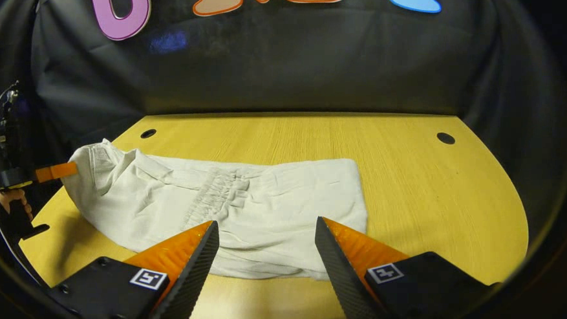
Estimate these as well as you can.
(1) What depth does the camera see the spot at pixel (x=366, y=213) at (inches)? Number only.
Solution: 10.7
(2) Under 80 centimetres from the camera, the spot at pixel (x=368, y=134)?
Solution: Yep.
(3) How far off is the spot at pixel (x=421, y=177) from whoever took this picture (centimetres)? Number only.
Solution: 34.4
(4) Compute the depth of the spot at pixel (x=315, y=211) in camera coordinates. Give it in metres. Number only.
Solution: 0.283
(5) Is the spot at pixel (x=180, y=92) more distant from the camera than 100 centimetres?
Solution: Nope.
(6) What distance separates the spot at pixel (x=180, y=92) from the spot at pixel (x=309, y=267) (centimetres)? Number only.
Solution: 64.4
